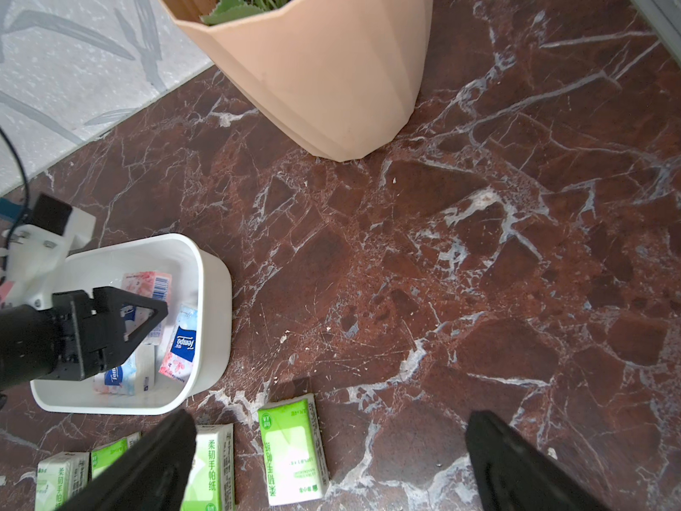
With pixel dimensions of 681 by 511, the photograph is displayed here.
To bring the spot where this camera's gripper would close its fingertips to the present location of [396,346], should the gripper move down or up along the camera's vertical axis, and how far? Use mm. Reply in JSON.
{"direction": "down", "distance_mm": 29}

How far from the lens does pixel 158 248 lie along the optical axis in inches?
12.30

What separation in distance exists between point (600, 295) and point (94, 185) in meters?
0.666

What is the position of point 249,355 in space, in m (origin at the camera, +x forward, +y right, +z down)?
(0.314, -0.102, 0.103)

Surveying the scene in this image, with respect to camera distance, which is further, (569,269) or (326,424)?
(326,424)

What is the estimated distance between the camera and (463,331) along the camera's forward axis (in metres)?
0.259

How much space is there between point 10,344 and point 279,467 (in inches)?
8.83

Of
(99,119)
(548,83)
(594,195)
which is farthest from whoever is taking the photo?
(99,119)

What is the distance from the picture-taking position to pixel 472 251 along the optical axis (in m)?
0.270

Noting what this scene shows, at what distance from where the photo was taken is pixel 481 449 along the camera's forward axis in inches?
3.52

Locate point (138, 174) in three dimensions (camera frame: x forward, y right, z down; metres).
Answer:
(0.430, -0.311, -0.115)

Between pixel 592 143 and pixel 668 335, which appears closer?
pixel 668 335

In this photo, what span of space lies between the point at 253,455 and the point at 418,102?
0.388 meters

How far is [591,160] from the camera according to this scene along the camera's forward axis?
0.847 ft

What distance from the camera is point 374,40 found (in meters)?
0.182

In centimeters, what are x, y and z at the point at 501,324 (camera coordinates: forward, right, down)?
(25.2, 13.8, 5.6)

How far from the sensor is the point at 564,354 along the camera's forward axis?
23.5cm

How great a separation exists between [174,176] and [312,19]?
13.35 inches

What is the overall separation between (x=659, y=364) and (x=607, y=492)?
94mm

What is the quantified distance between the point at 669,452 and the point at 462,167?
0.249m

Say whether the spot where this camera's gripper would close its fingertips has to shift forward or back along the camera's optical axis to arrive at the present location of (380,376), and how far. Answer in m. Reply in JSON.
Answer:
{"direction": "forward", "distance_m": 0.176}

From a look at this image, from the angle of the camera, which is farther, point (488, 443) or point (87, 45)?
point (87, 45)

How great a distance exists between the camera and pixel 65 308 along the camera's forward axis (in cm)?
22.4

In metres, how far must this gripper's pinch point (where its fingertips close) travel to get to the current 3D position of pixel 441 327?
0.195

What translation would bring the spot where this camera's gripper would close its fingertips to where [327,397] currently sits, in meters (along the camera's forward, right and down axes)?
(0.186, -0.010, 0.079)

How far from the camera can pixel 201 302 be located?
0.268m

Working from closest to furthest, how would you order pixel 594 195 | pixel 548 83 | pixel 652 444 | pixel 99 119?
pixel 652 444, pixel 594 195, pixel 548 83, pixel 99 119
